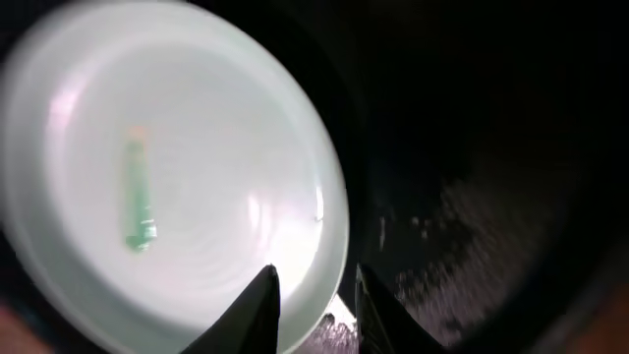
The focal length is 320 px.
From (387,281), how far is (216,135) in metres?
0.11

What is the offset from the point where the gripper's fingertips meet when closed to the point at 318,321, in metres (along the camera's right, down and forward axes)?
(0.004, 0.038, 0.065)

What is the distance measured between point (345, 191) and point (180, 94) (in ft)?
0.30

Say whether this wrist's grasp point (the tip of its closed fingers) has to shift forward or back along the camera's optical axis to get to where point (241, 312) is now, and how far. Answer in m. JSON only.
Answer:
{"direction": "back", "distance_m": 0.029}

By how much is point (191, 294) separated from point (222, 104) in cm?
11.1

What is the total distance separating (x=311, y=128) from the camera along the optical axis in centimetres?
14.2

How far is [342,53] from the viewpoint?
13.5cm

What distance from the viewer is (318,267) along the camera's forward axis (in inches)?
6.19

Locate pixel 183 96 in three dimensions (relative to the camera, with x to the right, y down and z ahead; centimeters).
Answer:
(-6.2, -3.8, 15.3)

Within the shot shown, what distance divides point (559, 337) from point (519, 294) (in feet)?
0.09

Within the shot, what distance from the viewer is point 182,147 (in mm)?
160

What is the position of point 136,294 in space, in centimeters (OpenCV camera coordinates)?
(-10.6, 7.2, 19.1)

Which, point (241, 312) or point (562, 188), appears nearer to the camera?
point (241, 312)

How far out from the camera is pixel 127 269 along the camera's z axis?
18.8cm

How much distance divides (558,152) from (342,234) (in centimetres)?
9.5

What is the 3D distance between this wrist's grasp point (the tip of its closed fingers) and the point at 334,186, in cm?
6.1

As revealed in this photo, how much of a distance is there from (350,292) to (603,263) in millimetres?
107

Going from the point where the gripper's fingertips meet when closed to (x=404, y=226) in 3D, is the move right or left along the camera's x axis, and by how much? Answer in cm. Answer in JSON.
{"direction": "right", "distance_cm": 4.3}

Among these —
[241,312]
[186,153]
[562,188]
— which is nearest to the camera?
[241,312]

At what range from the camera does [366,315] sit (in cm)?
7.5

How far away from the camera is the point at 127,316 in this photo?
0.19m

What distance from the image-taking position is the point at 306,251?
157mm

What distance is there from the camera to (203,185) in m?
0.16

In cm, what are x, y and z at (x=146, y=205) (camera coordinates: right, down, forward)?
(-9.0, 1.6, 17.4)

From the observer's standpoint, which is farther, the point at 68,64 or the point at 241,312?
the point at 68,64

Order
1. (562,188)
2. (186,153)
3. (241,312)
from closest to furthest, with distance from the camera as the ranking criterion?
(241,312), (562,188), (186,153)

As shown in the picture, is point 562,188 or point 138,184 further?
point 138,184
